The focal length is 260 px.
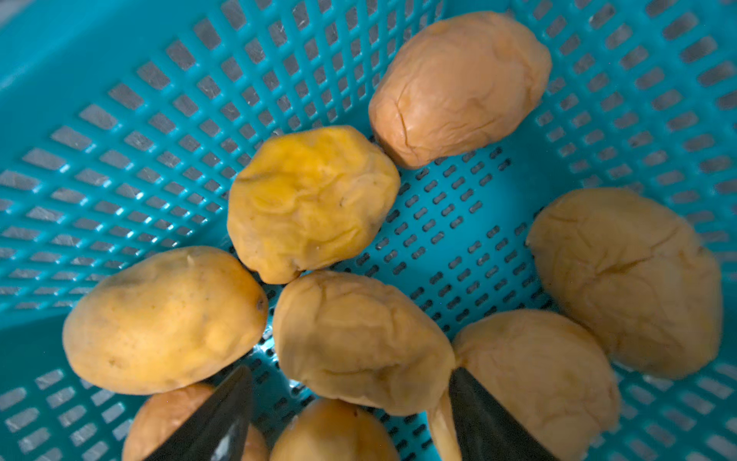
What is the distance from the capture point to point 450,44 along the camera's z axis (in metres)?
0.112

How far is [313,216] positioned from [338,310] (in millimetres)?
38

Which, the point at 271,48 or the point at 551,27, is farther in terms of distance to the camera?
the point at 551,27

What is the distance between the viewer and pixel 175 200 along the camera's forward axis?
0.128m

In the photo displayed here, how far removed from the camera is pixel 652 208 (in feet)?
0.365

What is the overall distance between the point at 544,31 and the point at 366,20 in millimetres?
88

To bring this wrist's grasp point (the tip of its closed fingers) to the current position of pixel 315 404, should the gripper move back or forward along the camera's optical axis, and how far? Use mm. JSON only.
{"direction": "forward", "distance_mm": 27}

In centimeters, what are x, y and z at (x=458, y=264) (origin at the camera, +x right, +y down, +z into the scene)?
(6.3, 1.9, 15.8)

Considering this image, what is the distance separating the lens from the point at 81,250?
114mm

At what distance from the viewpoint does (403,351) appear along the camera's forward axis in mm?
105

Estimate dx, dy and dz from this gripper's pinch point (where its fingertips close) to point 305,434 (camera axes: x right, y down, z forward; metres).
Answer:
(-0.022, 0.030, 0.014)

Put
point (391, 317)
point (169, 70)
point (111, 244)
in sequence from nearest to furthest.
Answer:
1. point (169, 70)
2. point (391, 317)
3. point (111, 244)

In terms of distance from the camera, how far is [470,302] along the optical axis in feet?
0.514

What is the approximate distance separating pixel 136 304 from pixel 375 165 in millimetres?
113

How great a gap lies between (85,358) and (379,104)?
0.166m

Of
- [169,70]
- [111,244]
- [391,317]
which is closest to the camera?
[169,70]

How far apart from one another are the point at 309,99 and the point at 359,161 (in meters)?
0.045

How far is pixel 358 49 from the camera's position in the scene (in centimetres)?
13.3

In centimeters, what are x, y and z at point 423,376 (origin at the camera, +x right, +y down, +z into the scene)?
(2.8, 5.6, 10.7)

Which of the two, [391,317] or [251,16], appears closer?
[251,16]

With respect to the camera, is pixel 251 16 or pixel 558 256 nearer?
pixel 251 16

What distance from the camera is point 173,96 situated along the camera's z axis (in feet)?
0.292

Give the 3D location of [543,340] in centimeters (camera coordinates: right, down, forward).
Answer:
(8.8, 4.8, 12.0)

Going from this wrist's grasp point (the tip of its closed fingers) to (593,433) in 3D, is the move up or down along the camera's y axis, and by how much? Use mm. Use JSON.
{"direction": "down", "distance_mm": 27}

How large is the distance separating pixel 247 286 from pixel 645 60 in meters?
0.194

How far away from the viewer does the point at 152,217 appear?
12.6cm

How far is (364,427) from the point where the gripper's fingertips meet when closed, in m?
0.038
